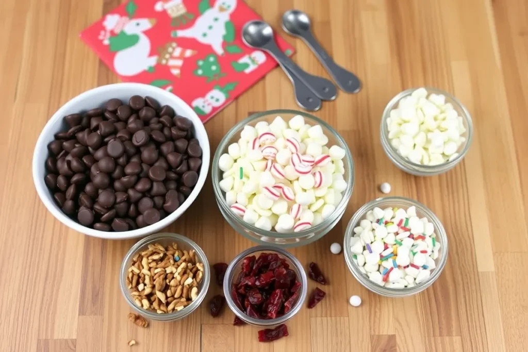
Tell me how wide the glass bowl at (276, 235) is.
Approx. 4.4 in
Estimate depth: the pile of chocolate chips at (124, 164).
Approx. 23.9 in
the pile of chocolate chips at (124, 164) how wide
Approx. 4.8 in
